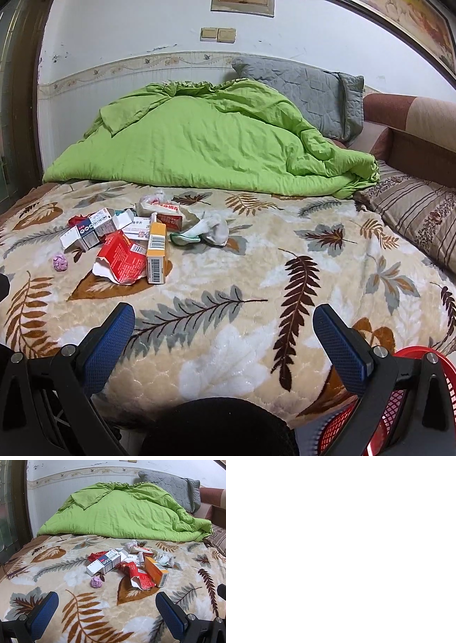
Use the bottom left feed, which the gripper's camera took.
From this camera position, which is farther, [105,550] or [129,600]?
[105,550]

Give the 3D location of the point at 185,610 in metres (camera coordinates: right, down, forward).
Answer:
(0.177, 0.139, 0.208)

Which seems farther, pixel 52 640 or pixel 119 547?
pixel 119 547

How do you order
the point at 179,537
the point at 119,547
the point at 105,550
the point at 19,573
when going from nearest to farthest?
the point at 19,573, the point at 105,550, the point at 119,547, the point at 179,537

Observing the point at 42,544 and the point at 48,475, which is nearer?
the point at 42,544

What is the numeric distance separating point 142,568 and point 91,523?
1.459ft

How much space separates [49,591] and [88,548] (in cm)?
26.3

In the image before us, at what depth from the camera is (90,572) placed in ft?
1.059

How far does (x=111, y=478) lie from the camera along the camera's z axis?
91.5cm

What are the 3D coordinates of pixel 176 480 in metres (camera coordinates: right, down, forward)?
(0.607, -0.691, 0.816)

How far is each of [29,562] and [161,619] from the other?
0.506 m

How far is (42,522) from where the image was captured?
3.437 feet

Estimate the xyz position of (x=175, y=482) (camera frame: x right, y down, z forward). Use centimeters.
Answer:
(60.0, -66.9, 82.2)

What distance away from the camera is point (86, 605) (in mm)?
228

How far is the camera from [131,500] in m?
0.814

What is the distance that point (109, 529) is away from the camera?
0.669 metres

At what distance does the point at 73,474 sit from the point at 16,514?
660 mm

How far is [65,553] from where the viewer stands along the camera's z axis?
47.0cm

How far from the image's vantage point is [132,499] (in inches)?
32.59

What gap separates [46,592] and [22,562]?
0.845 feet

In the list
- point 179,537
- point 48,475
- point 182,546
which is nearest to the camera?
point 182,546

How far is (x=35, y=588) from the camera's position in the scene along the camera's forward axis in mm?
257

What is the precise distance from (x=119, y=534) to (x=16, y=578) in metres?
0.565
